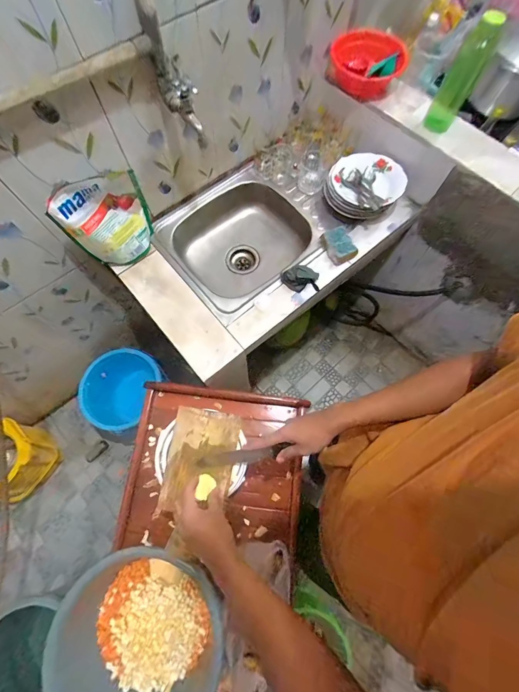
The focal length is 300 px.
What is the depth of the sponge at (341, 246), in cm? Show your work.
Opposite edges: (329, 230), (348, 261)
Physical span ≈ 10.7 cm
Span in pixels = √((348 − 329)² + (261 − 230)²) = 36 px
Distance = focal length × physical span / span in pixels = 300 × 10.7 / 36 = 89.2 cm
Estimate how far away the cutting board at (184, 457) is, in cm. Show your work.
Opposite edges: (195, 408), (171, 512)
Physical span ≈ 20.6 cm
Span in pixels = √((195 − 171)² + (512 − 408)²) = 107 px
Distance = focal length × physical span / span in pixels = 300 × 20.6 / 107 = 57.8 cm
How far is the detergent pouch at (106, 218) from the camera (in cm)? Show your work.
Opposite edges: (46, 214), (150, 214)
Physical span ≈ 25.6 cm
Span in pixels = 150 − 46 = 104 px
Distance = focal length × physical span / span in pixels = 300 × 25.6 / 104 = 73.8 cm
